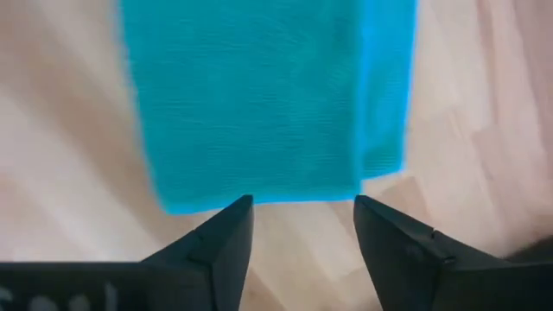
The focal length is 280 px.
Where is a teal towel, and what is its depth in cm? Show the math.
Location: (246, 68)
Endpoints: (138, 106), (357, 106)
Apparent size = 357 - 138 = 219 px
Real size ≈ 12.5 cm
Depth = focal length * real size / apparent size = 280 * 12.5 / 219 = 16.0 cm
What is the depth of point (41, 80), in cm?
15.4
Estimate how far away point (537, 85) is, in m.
0.174
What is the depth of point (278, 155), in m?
0.172
